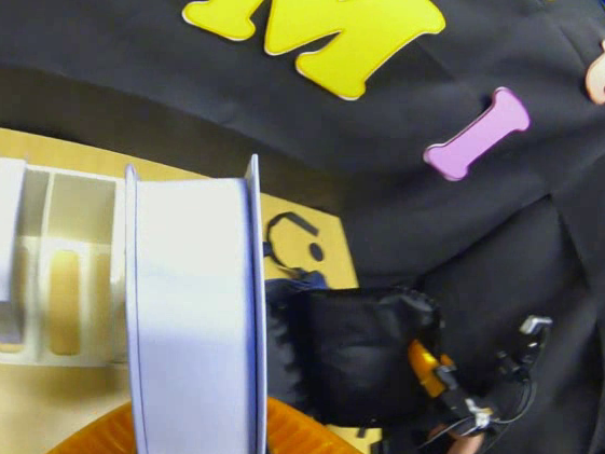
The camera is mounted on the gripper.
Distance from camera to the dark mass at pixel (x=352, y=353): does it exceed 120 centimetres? Nope
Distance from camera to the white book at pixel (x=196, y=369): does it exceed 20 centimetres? Nope
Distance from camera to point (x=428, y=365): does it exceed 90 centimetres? Nope
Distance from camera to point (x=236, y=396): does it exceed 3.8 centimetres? Yep
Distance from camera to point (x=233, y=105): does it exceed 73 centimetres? Nope
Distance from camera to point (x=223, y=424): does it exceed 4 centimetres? Yep
